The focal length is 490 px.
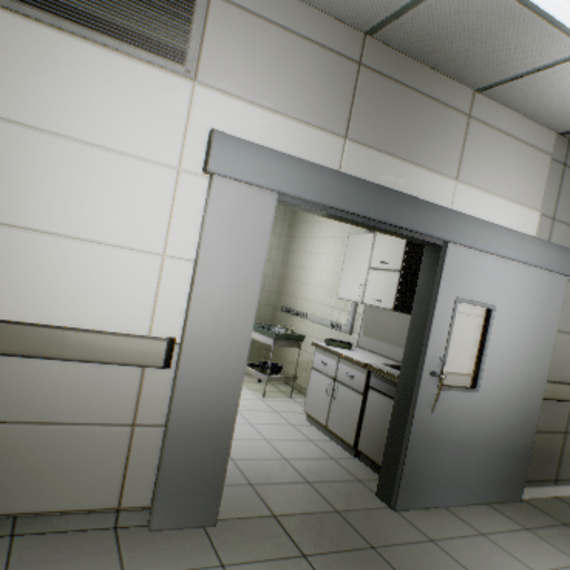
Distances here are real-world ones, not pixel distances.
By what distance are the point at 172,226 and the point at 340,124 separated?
129 centimetres

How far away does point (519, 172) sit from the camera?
3960mm

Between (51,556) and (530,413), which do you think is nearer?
(51,556)

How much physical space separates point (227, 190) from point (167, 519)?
199cm

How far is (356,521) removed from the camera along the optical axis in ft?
11.2

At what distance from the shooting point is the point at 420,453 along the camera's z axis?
3.70 meters

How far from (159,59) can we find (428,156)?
74.7 inches

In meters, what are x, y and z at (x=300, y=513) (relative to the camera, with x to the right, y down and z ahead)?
(0.13, 1.63, 3.44)

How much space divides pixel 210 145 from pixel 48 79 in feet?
2.67

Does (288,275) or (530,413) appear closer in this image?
(530,413)

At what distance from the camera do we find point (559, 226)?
4203 millimetres

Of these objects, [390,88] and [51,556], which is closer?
[51,556]

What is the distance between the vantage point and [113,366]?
2917mm

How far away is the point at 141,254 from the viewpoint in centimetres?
293

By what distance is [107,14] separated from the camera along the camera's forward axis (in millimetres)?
2772

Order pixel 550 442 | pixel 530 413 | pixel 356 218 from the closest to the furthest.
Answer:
pixel 356 218 < pixel 530 413 < pixel 550 442

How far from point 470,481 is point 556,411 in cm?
124

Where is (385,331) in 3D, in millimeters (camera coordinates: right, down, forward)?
(1187, 546, 5581)

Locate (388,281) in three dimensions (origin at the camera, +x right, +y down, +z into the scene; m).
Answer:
(1.09, -0.02, 4.98)

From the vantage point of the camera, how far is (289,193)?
308 cm

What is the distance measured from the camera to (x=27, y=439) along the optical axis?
2787mm

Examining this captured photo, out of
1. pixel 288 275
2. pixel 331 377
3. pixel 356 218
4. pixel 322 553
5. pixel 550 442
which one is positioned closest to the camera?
pixel 322 553

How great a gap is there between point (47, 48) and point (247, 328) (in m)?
1.75
